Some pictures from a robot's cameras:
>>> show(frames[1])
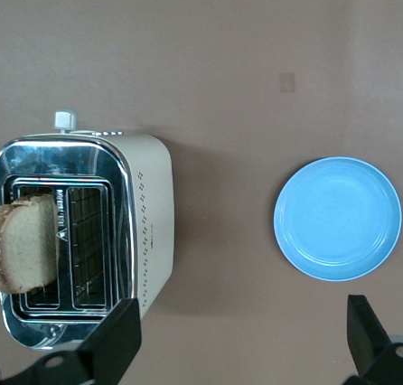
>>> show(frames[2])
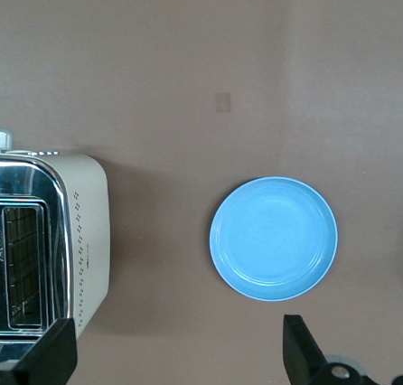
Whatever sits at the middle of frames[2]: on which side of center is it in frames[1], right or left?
right
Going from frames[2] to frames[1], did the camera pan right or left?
left
